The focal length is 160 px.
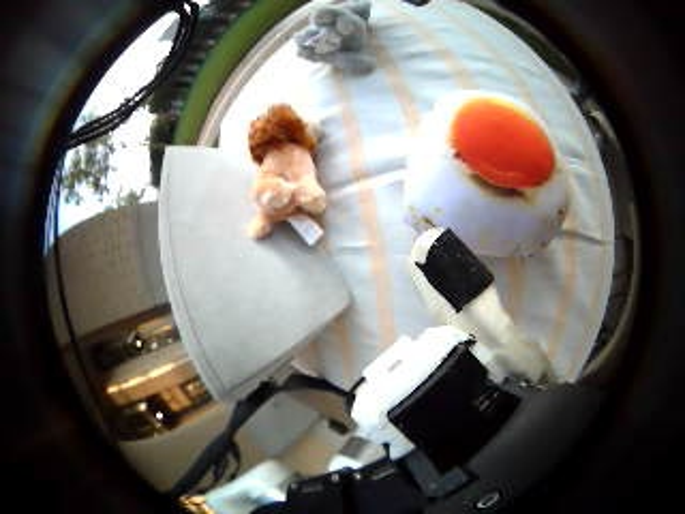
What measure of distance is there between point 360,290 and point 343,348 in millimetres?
112

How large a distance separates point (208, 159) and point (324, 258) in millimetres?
215

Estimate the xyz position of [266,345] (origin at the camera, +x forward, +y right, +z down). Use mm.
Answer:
(98, -52, 65)

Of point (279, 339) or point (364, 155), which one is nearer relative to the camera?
point (279, 339)

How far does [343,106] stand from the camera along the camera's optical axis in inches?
6.85

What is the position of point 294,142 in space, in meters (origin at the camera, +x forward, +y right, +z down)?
(0.158, -0.053, -0.125)

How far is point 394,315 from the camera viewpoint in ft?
0.562

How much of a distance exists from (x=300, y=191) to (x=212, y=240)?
0.290 feet

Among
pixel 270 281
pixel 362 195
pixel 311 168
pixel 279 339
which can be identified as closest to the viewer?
pixel 279 339

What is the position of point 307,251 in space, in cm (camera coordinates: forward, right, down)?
(18.4, -3.9, -0.2)

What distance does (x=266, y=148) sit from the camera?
0.504 ft

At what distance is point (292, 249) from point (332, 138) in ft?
0.525

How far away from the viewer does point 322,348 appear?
26.2cm

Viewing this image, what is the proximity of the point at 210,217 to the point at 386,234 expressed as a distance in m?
0.179

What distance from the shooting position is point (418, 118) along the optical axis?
0.133 meters

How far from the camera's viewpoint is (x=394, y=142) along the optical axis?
15.4 cm

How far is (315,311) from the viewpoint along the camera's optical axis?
144 mm

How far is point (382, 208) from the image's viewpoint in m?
0.178

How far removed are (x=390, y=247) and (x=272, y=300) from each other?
0.420 ft

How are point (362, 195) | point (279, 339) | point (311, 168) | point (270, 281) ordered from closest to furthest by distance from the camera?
point (279, 339), point (270, 281), point (311, 168), point (362, 195)

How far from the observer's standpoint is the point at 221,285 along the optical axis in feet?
0.326

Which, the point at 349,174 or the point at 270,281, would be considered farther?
the point at 349,174

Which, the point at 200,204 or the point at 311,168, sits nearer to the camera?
the point at 200,204
